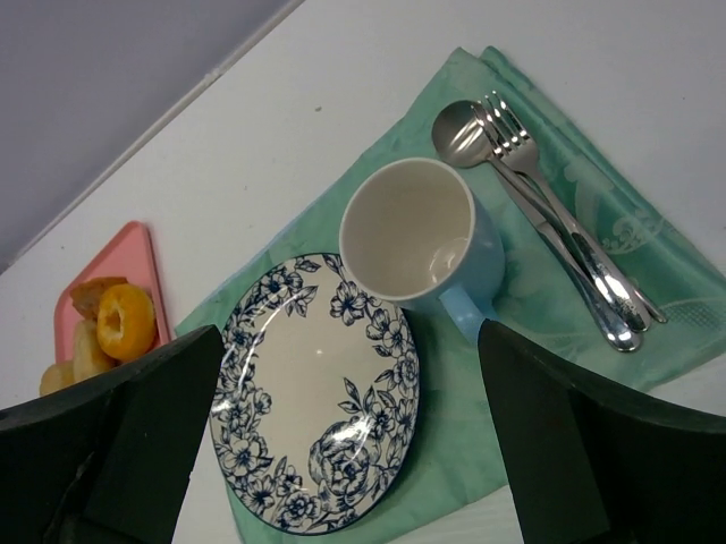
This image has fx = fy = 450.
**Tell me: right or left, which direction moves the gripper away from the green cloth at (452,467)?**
left

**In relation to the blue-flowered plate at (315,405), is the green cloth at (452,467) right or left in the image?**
right

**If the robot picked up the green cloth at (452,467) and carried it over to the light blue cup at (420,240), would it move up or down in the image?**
up

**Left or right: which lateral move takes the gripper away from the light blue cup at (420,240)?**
left

